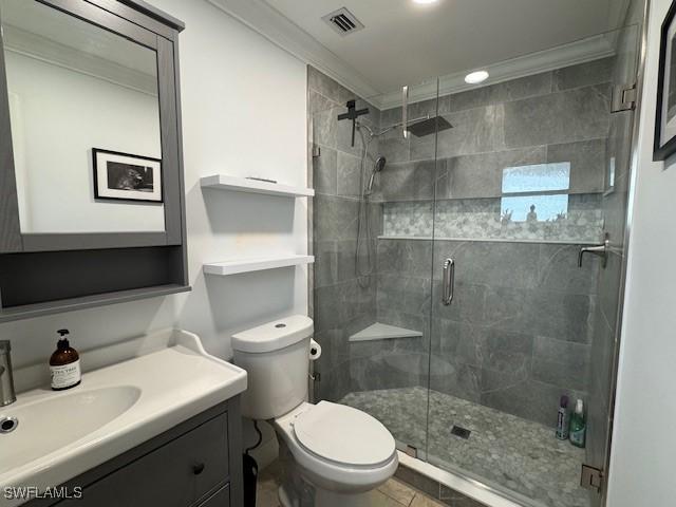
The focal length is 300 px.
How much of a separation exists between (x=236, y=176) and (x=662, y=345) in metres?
1.61

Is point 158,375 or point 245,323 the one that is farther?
point 245,323

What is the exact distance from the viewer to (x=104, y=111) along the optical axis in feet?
3.44

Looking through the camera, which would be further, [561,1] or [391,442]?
[561,1]

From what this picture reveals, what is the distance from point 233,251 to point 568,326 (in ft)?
7.12

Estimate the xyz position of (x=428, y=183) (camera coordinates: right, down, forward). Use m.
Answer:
(0.76, -0.59, 2.49)

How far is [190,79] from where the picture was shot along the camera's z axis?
1344 millimetres

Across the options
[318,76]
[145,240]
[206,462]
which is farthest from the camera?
[318,76]

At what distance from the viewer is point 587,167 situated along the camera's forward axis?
6.17ft

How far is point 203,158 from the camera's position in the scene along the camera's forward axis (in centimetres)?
141

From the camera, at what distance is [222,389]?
0.97 meters

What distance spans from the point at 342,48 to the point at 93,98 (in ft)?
4.84

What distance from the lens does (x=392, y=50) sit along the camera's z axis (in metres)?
1.94

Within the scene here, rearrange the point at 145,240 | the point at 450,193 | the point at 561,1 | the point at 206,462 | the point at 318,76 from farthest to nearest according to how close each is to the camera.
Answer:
the point at 450,193 → the point at 318,76 → the point at 561,1 → the point at 145,240 → the point at 206,462

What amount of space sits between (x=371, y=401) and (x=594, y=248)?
1.77 m

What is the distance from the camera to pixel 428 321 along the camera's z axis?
247 centimetres

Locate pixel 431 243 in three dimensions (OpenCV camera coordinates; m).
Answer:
(0.78, -0.08, 2.49)

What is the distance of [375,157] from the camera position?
2.55 metres

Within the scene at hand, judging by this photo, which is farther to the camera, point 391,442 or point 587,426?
point 587,426

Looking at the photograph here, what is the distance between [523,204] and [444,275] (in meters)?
0.75

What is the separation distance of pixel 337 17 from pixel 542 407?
9.13 ft

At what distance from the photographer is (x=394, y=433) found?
1945 mm

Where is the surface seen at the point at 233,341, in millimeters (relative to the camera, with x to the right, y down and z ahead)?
(-497, 421, 1422)
